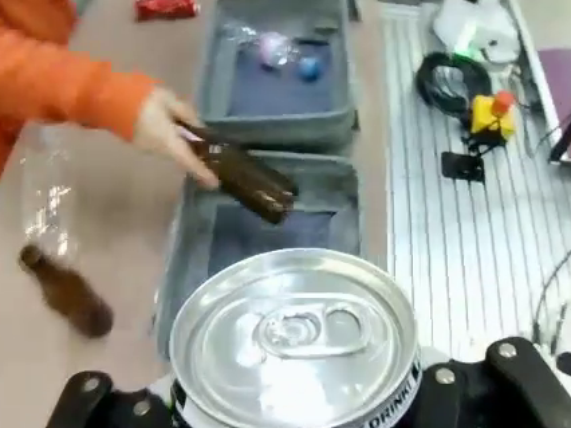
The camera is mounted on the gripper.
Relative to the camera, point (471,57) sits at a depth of 97cm.
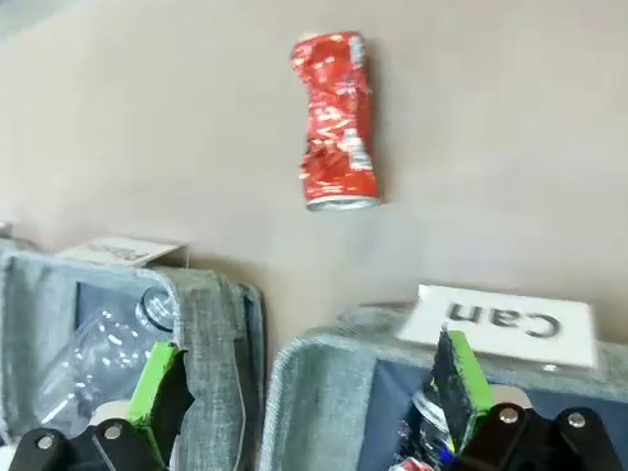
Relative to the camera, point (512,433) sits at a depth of 9cm.
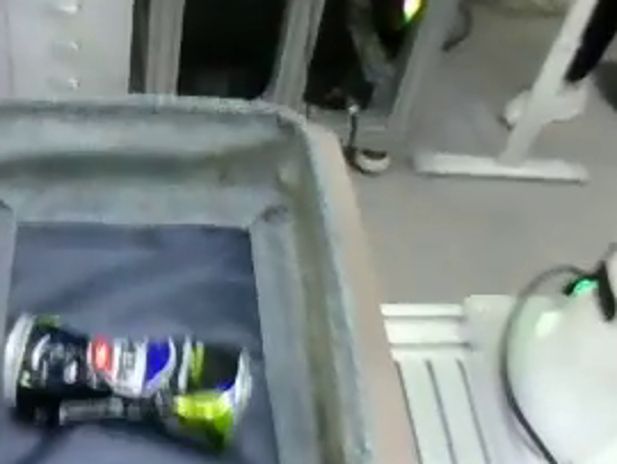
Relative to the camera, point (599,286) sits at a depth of 58cm.
